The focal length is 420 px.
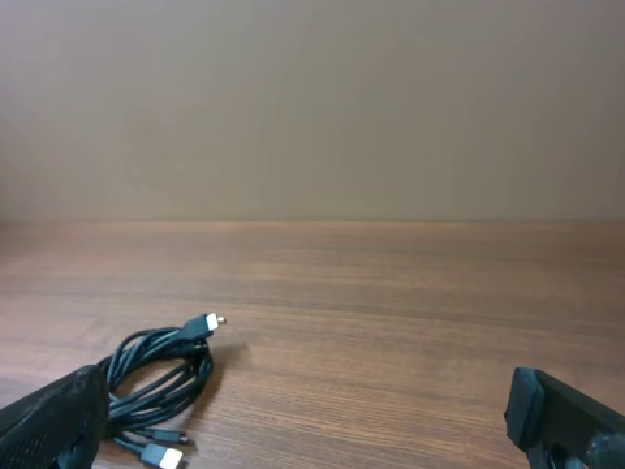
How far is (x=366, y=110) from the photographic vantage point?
57.9 cm

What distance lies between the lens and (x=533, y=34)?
1.585ft

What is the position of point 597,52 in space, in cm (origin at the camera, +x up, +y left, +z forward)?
(20.6, -32.3, 47.2)

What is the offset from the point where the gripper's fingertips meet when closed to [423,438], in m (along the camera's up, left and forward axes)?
(-0.108, -0.078, 0.199)

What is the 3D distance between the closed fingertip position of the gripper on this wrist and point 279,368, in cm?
30.0

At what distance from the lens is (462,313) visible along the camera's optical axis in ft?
1.36

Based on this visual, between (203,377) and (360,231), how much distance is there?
1.074 feet

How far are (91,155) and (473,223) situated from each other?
66.0 centimetres

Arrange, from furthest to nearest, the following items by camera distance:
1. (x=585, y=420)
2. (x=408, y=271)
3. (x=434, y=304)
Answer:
(x=408, y=271) > (x=434, y=304) > (x=585, y=420)

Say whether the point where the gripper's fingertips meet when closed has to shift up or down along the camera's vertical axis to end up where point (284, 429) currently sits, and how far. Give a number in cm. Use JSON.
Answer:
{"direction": "down", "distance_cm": 11.3}

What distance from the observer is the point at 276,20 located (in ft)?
1.85

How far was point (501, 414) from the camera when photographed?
303mm

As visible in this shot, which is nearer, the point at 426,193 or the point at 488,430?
the point at 488,430

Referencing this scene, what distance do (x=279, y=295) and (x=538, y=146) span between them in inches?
14.79

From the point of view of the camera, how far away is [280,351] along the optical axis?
401 millimetres

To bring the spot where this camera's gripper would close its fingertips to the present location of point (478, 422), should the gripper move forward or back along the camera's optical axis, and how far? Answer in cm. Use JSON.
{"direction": "forward", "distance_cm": 20.5}

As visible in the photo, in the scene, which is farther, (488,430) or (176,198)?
(176,198)

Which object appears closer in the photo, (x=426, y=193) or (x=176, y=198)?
(x=426, y=193)

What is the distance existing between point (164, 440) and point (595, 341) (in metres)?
0.36

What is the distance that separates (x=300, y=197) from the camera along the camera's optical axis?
2.196 ft

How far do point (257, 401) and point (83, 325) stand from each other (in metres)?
0.27

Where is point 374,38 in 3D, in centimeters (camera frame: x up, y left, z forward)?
(25.1, -7.9, 53.7)

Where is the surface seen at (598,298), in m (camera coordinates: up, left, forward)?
(-0.062, -0.277, 0.404)

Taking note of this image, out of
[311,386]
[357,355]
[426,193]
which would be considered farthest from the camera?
[426,193]

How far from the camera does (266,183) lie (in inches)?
26.60

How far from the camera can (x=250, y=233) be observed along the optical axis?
0.66 m

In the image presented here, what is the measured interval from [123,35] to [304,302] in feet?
1.64
